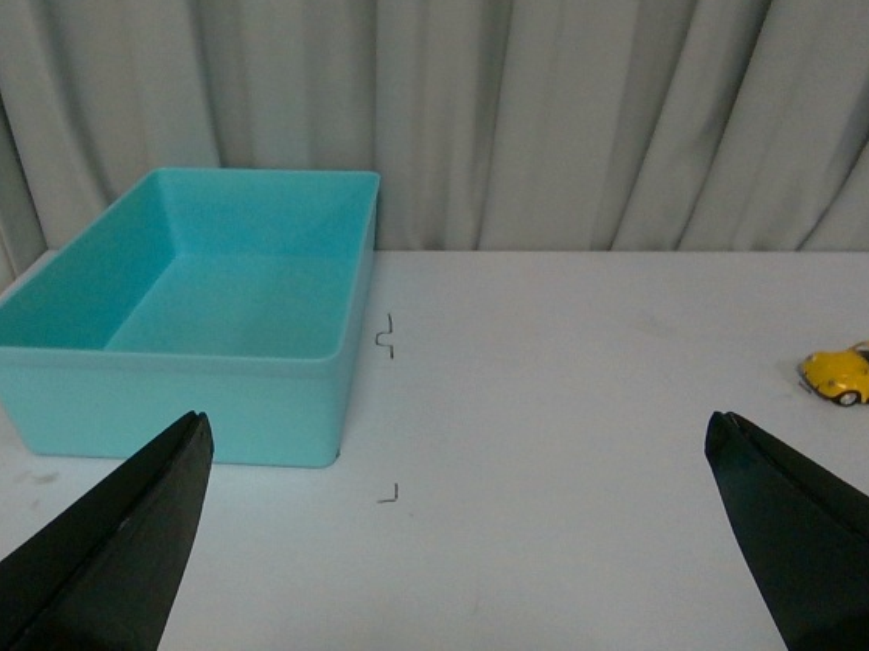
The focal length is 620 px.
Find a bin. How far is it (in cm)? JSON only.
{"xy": [191, 313], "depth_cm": 57.6}
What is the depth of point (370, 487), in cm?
41.7
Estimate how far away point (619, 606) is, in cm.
35.0
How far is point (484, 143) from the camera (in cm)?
60.7
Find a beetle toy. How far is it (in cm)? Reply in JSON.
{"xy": [852, 372], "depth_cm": 47.2}
